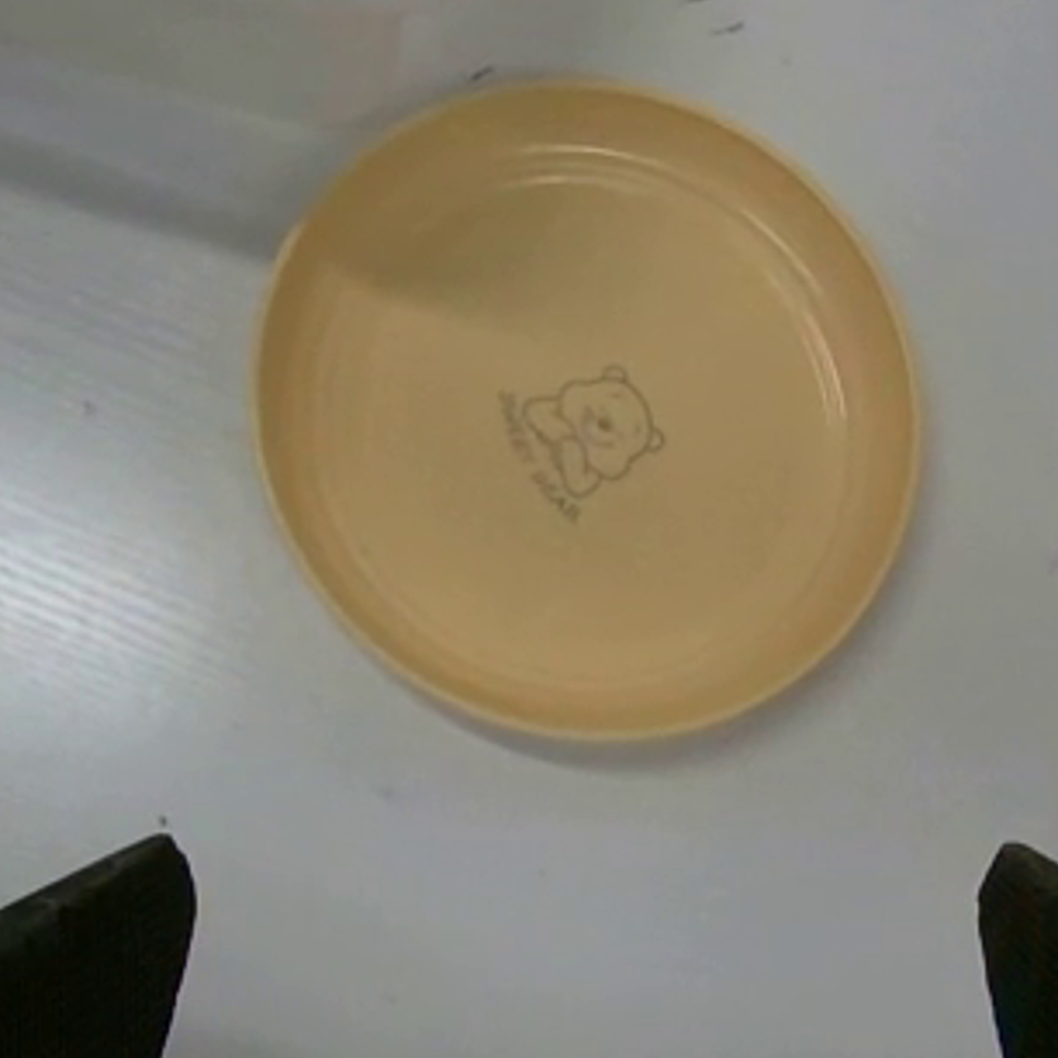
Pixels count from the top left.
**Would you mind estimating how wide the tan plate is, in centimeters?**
19.8 centimeters

